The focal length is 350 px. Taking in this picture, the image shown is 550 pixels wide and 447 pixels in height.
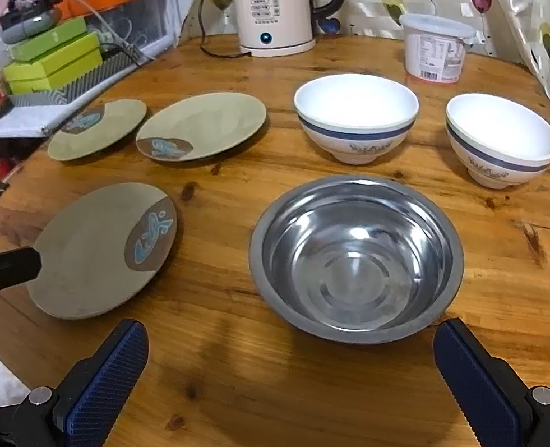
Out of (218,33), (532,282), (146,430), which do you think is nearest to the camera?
(146,430)

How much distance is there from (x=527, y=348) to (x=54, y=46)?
2.769ft

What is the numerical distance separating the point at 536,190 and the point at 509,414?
30.2 centimetres

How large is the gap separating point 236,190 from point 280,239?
102mm

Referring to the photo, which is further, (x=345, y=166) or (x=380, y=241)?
(x=345, y=166)

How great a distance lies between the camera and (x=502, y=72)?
484mm

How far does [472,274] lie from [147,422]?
0.777 feet

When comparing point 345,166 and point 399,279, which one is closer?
point 399,279

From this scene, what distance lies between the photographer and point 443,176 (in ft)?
0.959

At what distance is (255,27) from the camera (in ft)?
1.735

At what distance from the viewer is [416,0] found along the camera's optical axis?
22.35 inches

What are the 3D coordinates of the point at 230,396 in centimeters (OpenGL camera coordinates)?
(-2.6, -10.0, -18.1)

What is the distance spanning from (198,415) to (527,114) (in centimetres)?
37.3

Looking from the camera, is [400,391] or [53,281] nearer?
[400,391]

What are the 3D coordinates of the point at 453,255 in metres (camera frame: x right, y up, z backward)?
(0.105, -0.019, -0.184)

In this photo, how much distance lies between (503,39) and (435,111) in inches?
16.18

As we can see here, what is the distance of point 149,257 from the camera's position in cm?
24.9

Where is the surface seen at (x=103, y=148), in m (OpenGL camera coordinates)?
(-0.220, 0.095, -0.397)

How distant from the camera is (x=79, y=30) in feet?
1.837

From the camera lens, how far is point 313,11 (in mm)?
535

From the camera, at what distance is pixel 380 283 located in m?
0.211

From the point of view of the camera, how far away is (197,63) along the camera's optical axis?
580 mm

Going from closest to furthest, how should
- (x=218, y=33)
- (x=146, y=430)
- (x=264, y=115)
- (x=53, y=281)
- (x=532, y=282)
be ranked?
(x=146, y=430) → (x=532, y=282) → (x=53, y=281) → (x=264, y=115) → (x=218, y=33)
